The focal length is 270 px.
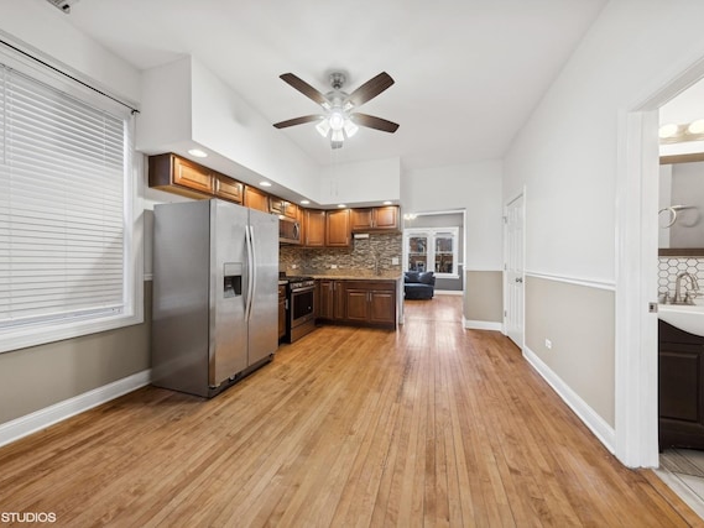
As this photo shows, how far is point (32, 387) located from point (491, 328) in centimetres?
533

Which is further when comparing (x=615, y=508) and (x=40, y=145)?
(x=40, y=145)

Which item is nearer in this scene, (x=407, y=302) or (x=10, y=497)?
(x=10, y=497)

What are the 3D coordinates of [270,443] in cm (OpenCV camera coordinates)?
(-53, 116, 177)

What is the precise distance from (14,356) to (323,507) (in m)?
2.22

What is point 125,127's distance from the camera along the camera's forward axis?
8.02 feet

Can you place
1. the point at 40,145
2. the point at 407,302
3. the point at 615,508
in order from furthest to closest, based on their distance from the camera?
the point at 407,302 → the point at 40,145 → the point at 615,508

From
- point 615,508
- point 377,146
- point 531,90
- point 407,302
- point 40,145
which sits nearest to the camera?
point 615,508

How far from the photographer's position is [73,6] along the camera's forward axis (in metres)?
1.85

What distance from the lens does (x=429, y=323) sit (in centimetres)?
521

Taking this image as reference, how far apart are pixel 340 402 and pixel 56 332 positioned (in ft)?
7.19

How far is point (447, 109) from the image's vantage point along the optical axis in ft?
10.1

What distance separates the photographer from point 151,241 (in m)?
2.61

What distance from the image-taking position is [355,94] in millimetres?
2175

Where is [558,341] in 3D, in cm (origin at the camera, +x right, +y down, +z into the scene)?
(187, 70, 249)

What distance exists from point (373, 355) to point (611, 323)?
2.29 meters

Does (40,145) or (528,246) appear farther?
(528,246)

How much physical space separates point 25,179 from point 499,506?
11.5ft

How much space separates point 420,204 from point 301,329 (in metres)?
3.09

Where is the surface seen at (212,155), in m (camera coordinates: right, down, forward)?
(-1.34, -1.04, 2.62)

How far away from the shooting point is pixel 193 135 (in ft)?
7.52

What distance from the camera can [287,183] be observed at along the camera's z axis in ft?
12.4

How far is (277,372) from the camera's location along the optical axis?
2.87m
